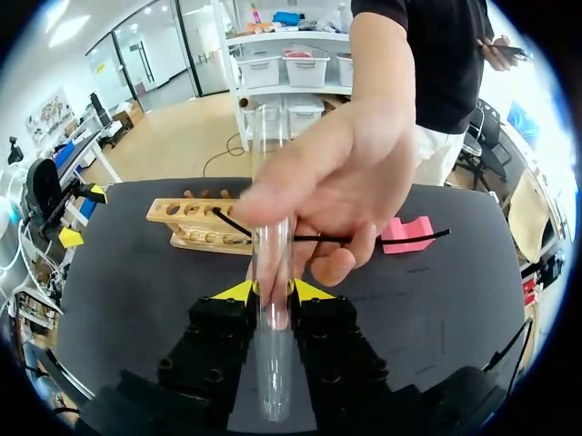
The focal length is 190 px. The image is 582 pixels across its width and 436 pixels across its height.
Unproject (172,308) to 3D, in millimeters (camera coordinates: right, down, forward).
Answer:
(-157, 144, 225)

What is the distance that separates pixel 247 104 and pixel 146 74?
145.10 inches

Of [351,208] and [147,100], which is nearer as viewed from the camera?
[351,208]

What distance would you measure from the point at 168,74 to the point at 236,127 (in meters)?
3.383

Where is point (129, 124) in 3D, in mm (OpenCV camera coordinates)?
(-2792, -1619, 2504)

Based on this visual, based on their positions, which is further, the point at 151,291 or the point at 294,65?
the point at 294,65

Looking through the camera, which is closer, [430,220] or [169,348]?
[169,348]

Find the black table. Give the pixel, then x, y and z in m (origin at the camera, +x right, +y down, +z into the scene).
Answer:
(137, 301), at (-0.233, 0.149, 0.228)

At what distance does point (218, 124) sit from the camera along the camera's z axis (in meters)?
2.039

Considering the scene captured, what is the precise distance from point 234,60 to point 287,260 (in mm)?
1615

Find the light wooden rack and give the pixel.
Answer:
[202, 226]

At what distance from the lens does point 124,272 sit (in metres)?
0.256

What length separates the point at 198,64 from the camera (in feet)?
7.770

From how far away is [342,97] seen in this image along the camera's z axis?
1.314 m

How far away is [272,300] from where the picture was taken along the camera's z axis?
0.304 ft

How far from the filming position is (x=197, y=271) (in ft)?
0.854

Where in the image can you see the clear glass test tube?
(271,364)

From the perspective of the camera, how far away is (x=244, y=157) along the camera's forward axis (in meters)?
1.619

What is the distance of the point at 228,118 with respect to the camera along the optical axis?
6.890 feet

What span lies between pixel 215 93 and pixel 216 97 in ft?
0.952

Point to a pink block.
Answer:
(406,234)
